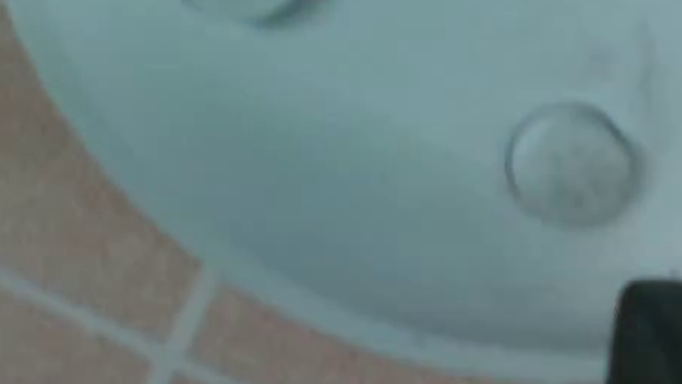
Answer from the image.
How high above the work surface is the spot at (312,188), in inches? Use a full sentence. The spot at (312,188) is 1.2 inches above the work surface.
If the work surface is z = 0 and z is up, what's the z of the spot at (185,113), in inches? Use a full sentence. Measured up from the work surface, the spot at (185,113) is at 1.2 inches.
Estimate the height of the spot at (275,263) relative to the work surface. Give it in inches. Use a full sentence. Relative to the work surface, the height of the spot at (275,263) is 1.1 inches.
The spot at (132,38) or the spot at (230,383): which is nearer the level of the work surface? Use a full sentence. Of the spot at (132,38) and the spot at (230,383), the spot at (230,383) is lower.
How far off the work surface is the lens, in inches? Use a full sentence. The lens's height over the work surface is 6.9 inches.
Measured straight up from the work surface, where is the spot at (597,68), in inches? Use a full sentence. The spot at (597,68) is 1.3 inches above the work surface.
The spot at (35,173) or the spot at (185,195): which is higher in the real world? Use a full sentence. Of the spot at (35,173) and the spot at (185,195), the spot at (185,195) is higher.
